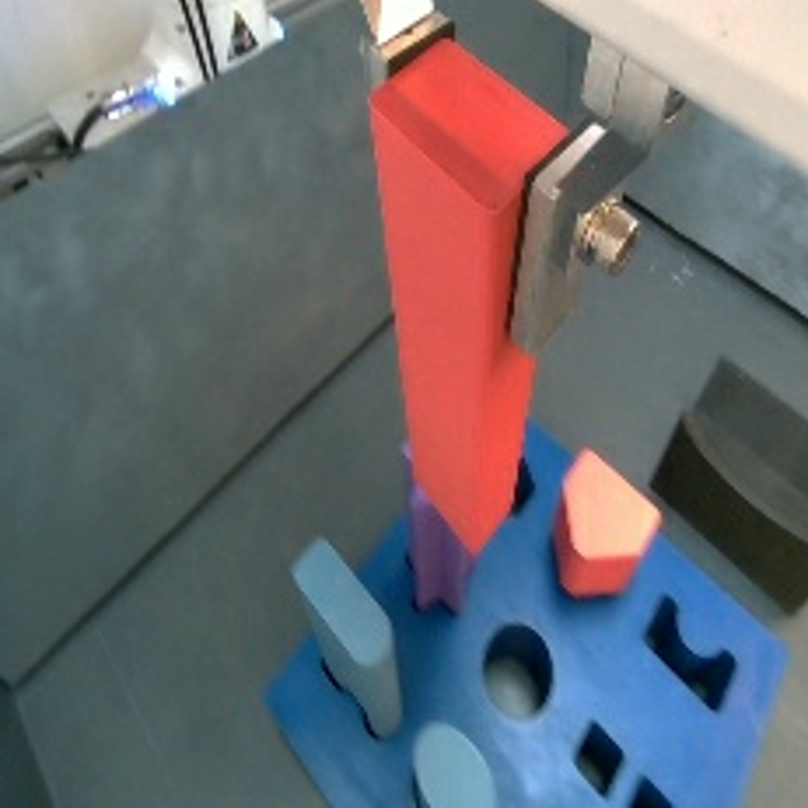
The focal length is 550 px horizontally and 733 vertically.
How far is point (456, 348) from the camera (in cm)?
15.0
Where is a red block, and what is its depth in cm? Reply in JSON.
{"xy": [456, 145], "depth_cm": 11.8}
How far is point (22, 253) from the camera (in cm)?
36.4
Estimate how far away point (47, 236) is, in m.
0.37
